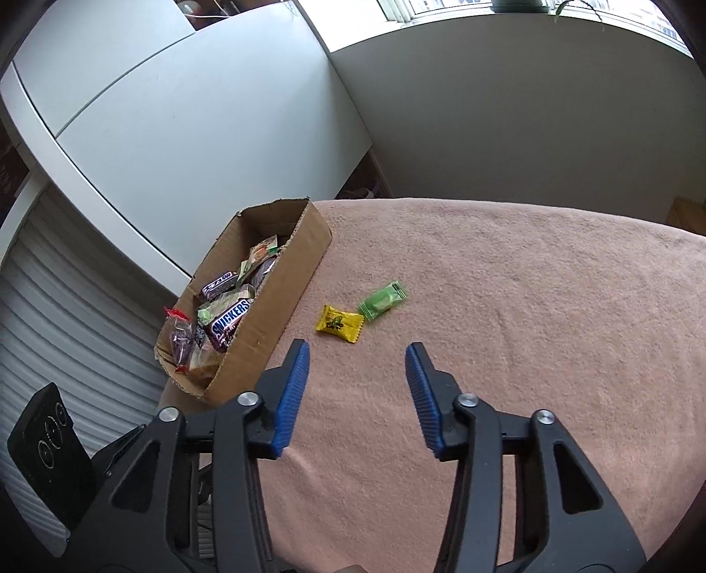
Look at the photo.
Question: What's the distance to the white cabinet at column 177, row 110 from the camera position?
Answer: Approx. 12.1 in.

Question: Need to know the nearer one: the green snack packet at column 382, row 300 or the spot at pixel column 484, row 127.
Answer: The green snack packet at column 382, row 300.

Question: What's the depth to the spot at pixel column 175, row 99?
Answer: Approx. 11.7 in.

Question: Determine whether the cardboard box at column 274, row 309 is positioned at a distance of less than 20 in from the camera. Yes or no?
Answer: Yes.

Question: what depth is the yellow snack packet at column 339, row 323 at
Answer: Approx. 10.1 in.

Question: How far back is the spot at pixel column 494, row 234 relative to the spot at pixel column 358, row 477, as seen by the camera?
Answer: Approx. 3.0 in.

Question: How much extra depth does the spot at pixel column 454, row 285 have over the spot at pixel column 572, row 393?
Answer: Approx. 3.9 in.

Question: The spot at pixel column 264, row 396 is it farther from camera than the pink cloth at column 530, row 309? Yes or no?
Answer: No.

